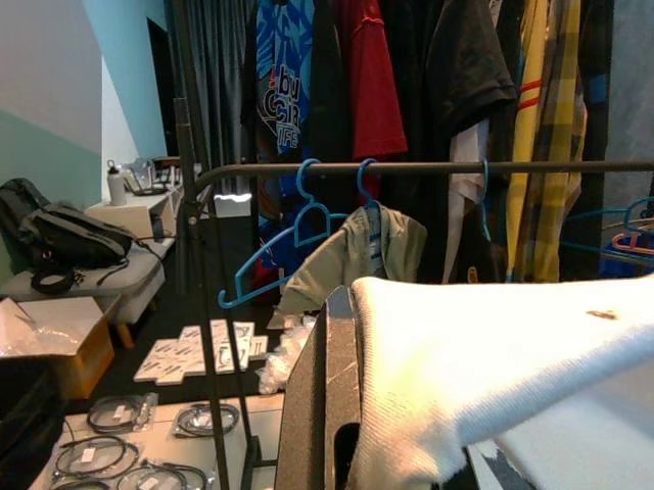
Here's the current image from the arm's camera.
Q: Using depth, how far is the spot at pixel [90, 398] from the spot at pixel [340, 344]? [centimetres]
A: The direct distance between the spot at pixel [90, 398] and the spot at pixel [340, 344] works out to 159 cm.
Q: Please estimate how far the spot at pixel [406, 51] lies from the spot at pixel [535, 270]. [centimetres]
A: distance from the spot at pixel [406, 51] to the spot at pixel [535, 270] is roughly 45 cm
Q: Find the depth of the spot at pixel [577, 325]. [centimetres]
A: The depth of the spot at pixel [577, 325] is 7 cm.
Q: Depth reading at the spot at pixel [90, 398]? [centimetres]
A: The camera's distance to the spot at pixel [90, 398] comes out to 136 cm.
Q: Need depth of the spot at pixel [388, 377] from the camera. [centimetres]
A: In this image, the depth of the spot at pixel [388, 377] is roughly 7 cm.
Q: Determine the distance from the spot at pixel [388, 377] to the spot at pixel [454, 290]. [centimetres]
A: A straight line from the spot at pixel [388, 377] to the spot at pixel [454, 290] would be 3 cm long.
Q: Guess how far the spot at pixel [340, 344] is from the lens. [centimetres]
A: The spot at pixel [340, 344] sits 8 cm from the camera.
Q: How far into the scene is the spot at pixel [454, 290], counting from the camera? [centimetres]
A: Along the camera's viewing axis, the spot at pixel [454, 290] is 9 cm out.
